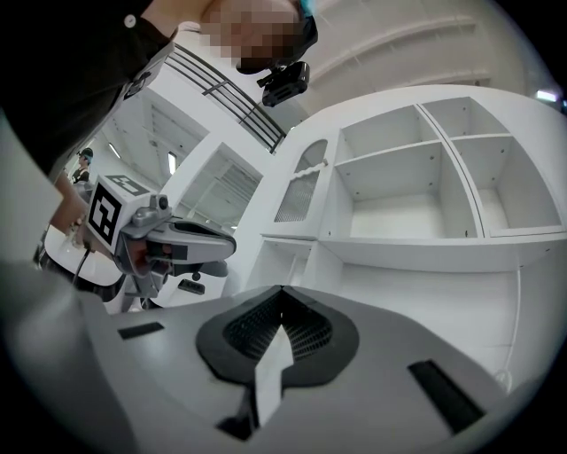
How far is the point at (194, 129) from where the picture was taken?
About 1.427 m.
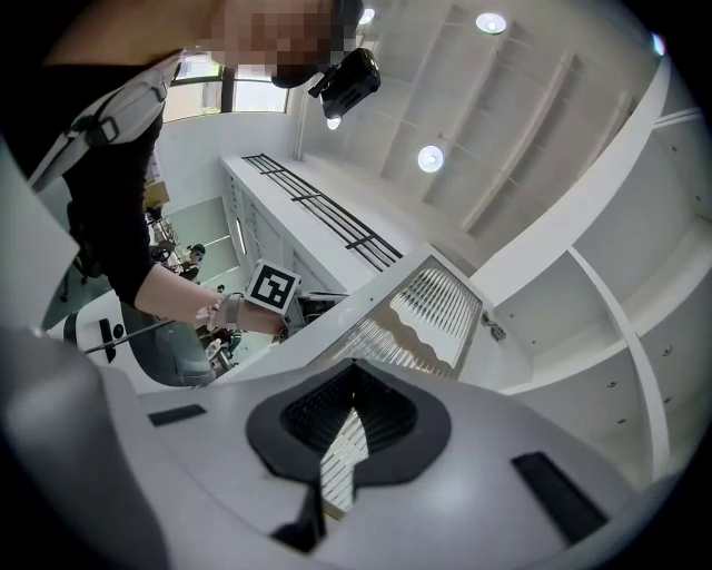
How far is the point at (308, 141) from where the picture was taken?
About 4.334 m.
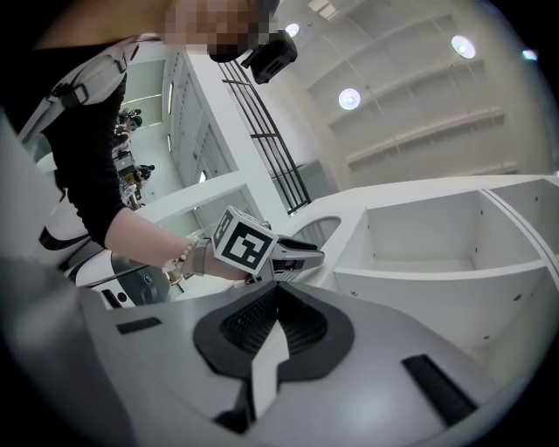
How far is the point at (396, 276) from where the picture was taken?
About 0.159 m.
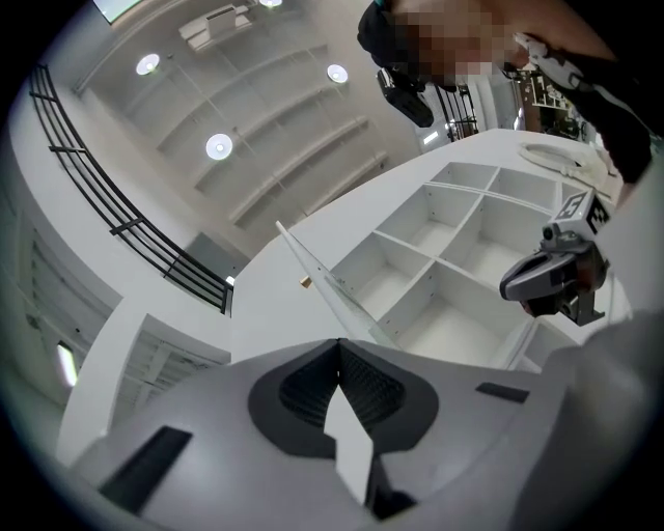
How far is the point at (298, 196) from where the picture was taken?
About 4.212 m.
